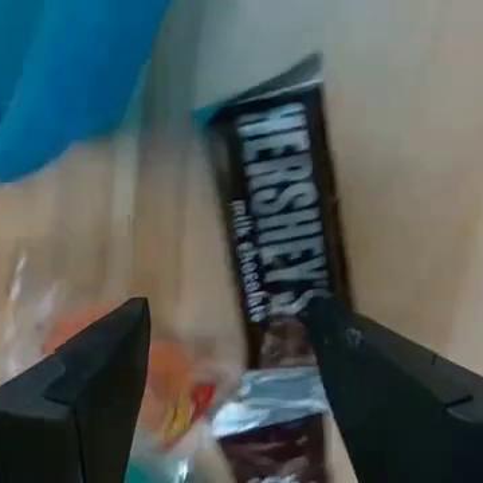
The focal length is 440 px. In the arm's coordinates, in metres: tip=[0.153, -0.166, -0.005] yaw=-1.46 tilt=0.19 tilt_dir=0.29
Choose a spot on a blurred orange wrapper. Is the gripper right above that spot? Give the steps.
Blurred orange wrapper: at (167, 389)
Going straight down, the gripper lands at: (236, 312)
Error right in the picture ≈ -0.019 m
Error up in the picture ≈ -0.023 m
Picture right, in the arm's axes = (cos(yaw), sin(yaw)) = (cos(-1.46), sin(-1.46)) = (0.111, -0.994)
Picture up, in the arm's axes = (-sin(yaw), cos(yaw)) = (0.994, 0.111)
Move = error right * picture right + error up * picture up = -0.019 * (0.111, -0.994) + (-0.023) * (0.994, 0.111) = (-0.025, 0.016) m
New position = tip + move = (0.153, -0.166) + (-0.025, 0.016) = (0.128, -0.150) m
Length of the move = sqrt((-0.025)^2 + 0.016^2) = 0.030 m
Lined up (within 0.02 m)? 0.030 >= 0.02, so no
